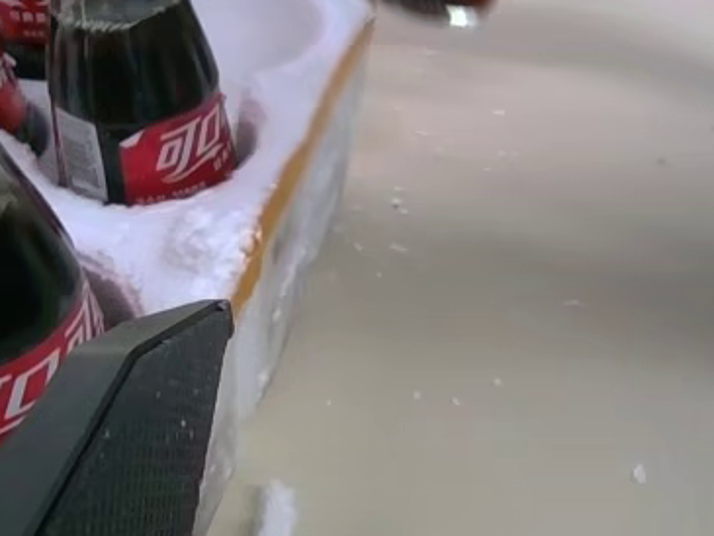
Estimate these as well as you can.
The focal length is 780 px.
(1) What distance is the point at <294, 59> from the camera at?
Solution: 0.280 m
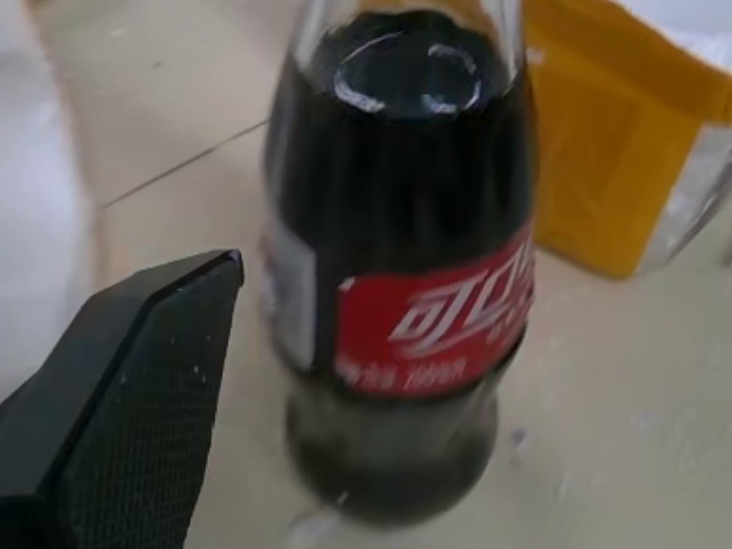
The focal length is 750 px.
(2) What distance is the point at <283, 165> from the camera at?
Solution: 0.125 m
